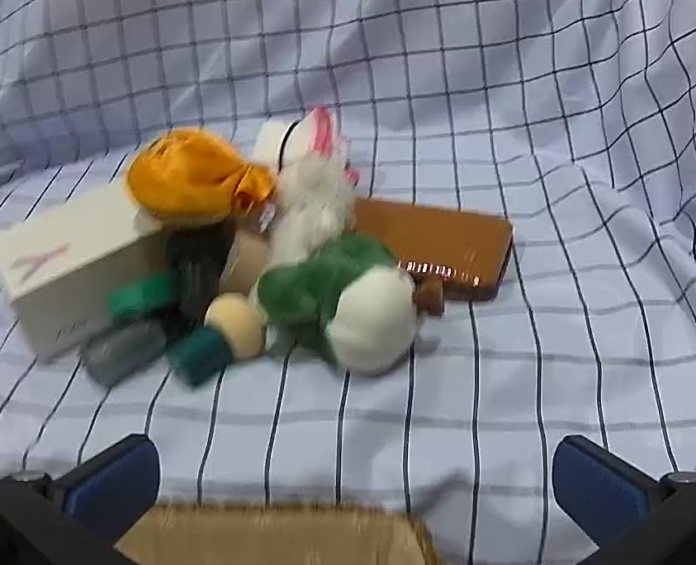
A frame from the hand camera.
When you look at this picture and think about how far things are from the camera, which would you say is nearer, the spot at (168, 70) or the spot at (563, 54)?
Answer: The spot at (563, 54).
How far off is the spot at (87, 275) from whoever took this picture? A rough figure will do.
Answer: 36 centimetres.
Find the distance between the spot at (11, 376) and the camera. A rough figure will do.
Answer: 35 centimetres.
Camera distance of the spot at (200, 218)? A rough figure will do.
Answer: 35 centimetres.
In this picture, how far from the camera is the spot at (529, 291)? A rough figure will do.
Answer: 38 centimetres.
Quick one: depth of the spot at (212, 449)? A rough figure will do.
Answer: 30 centimetres.
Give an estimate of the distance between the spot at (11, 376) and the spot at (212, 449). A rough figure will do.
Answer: 16 centimetres.
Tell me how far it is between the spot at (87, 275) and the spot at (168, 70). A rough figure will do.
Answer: 29 centimetres.
